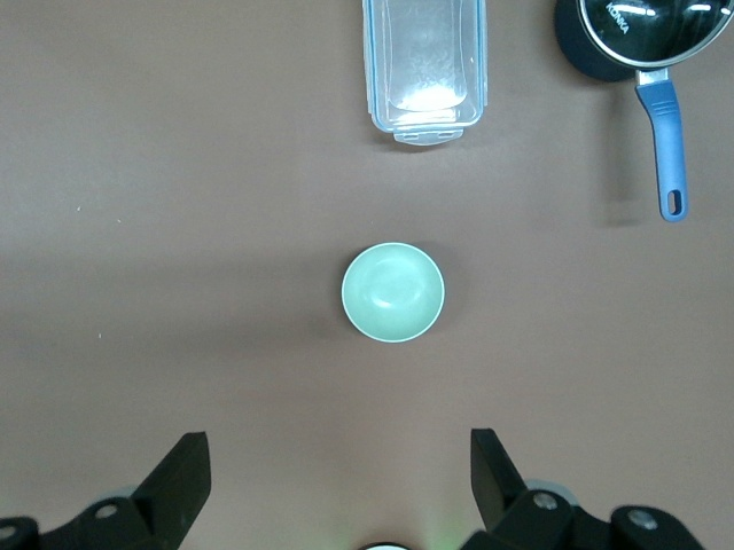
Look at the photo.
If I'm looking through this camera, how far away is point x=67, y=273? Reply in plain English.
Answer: About 65 cm from the camera.
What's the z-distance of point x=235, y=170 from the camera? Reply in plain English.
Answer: 61 cm, roughly.
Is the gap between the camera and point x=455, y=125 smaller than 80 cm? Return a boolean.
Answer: true
